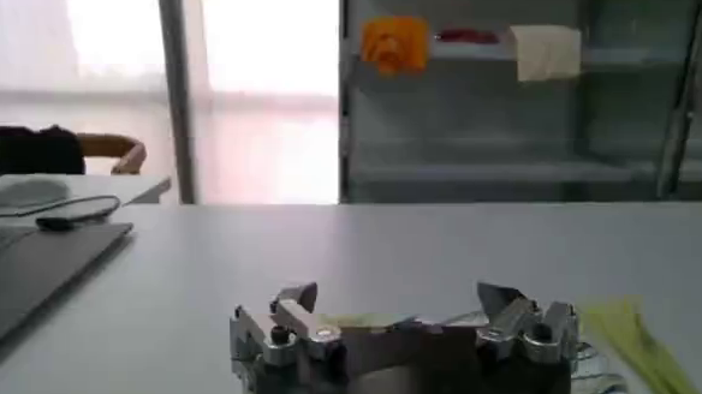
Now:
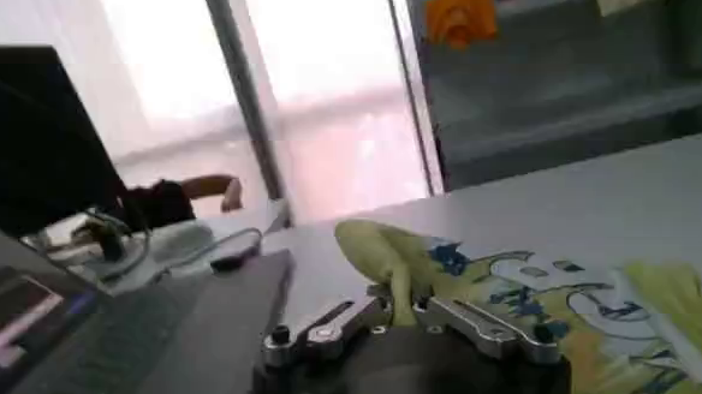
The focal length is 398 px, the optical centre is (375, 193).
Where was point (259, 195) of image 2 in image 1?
[164, 166]
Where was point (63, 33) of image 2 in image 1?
out of view
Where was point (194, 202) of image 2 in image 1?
[87, 158]
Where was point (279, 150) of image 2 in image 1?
[198, 128]
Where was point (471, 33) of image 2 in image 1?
[401, 62]
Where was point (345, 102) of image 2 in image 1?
[278, 98]
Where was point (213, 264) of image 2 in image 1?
[38, 221]
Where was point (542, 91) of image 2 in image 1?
[462, 136]
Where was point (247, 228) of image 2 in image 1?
[107, 195]
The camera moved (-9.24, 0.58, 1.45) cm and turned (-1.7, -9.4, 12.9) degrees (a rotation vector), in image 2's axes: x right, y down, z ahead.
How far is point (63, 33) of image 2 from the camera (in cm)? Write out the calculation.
Same point in image 1: out of view, so can't triangulate
Depth ≈ 167.6 cm
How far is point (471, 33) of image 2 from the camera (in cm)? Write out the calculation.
Same point in image 1: (401, 62)
Lens distortion: small
With the camera's turn undone = (401, 62) rotated by (1.7, 9.4, -12.9) degrees = (435, 36)
Disparity in x = 435 - 471 = -36 px
Pixels from centre = 435 - 375 = 60 px
Depth = (focal length × move right - pixels from centre × move ahead) / disparity = (398 × (-9.24) - 60 × 1.45) / (-36) = (-3677.52 - 87) / (-36) = -3764.52 / (-36) = 104.6 cm
